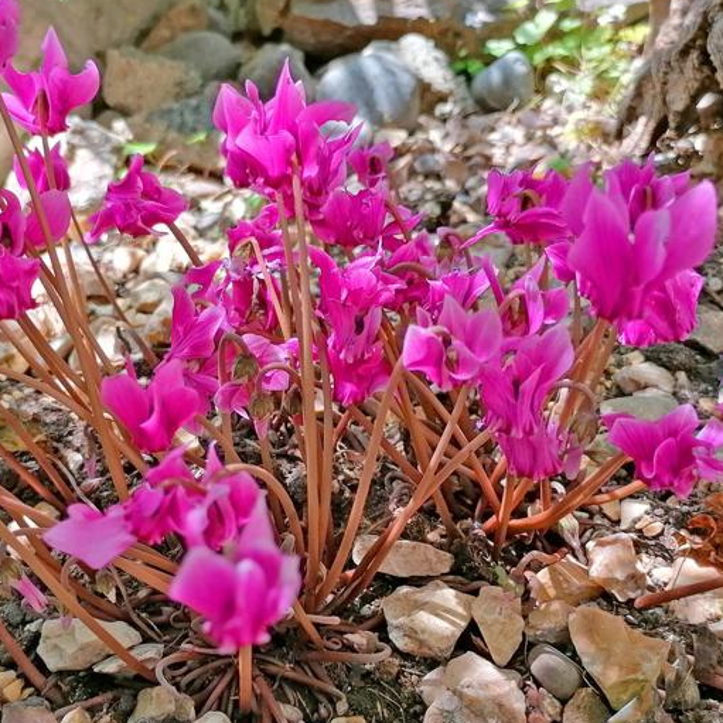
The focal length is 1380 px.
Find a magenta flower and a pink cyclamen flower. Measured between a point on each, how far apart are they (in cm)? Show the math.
Magenta flower: at (239, 585), depth: about 25.4 cm
Pink cyclamen flower: at (640, 252), depth: about 28.1 cm
Difference in the image plane: about 10.4 cm
Depth difference = 28.1 - 25.4 = 2.7 cm
Straight-line distance = sqrt(difference in the image plane^2 + depth difference^2) = sqrt(10.4^2 + 2.7^2) = 10.7 cm
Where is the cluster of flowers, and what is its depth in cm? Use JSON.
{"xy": [208, 538], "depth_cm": 28.8}
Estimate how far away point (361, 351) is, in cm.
36.4
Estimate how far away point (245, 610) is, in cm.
25.6
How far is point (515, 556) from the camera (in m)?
0.426
